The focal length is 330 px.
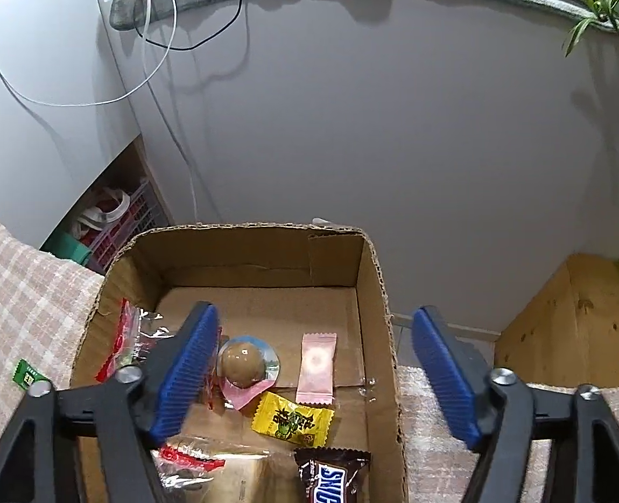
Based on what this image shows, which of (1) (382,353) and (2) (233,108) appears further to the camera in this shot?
(2) (233,108)

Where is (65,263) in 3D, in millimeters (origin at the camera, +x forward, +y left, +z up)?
(272, 249, -18)

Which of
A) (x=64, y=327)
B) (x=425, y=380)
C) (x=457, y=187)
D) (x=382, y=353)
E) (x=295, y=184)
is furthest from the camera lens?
(x=295, y=184)

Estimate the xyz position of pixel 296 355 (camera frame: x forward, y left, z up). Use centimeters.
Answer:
(21.0, 0.9, -6.8)

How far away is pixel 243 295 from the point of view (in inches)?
9.44

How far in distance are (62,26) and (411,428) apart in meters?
0.70

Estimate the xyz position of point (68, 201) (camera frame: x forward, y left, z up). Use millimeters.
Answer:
(500, 454, 84)

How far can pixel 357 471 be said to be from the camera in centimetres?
15.0

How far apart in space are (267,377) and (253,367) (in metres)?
0.01

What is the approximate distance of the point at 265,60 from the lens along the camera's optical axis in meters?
0.44

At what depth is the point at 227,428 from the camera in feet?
0.60

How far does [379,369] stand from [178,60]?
558 millimetres

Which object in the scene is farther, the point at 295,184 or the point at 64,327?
the point at 295,184

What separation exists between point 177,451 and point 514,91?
515mm

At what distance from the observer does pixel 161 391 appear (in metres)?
0.07

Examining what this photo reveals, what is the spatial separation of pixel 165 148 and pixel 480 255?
706 mm

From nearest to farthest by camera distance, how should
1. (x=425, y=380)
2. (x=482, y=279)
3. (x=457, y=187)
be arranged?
(x=425, y=380) < (x=457, y=187) < (x=482, y=279)

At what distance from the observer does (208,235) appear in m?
0.21

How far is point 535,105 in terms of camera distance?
0.35 meters

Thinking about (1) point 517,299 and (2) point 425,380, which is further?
(1) point 517,299

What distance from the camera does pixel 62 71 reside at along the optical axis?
38.9cm

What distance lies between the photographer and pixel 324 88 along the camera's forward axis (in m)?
0.45

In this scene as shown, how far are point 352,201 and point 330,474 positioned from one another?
51.3 cm
